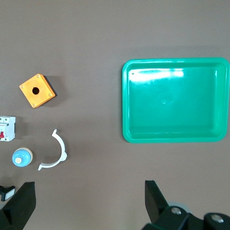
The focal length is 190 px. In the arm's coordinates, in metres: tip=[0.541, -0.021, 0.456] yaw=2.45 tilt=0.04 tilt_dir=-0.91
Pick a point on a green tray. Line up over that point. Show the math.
Green tray: at (126, 101)
Going straight down, the gripper lands at: (103, 119)
Error right in the picture ~ 0.074 m
Error up in the picture ~ 0.059 m
Picture right, in the arm's axes = (cos(yaw), sin(yaw)) = (cos(2.45), sin(2.45)) = (-0.770, 0.638)
Picture up, in the arm's axes = (-sin(yaw), cos(yaw)) = (-0.638, -0.770)
Move = error right * picture right + error up * picture up = 0.074 * (-0.770, 0.638) + 0.059 * (-0.638, -0.770) = (-0.095, 0.002) m
New position = tip + move = (0.541, -0.021) + (-0.095, 0.002) = (0.446, -0.019) m
Distance to move = sqrt((-0.095)**2 + 0.002**2) = 0.095 m
Lined up to begin with (within 0.02 m)? 0.095 >= 0.02, so no
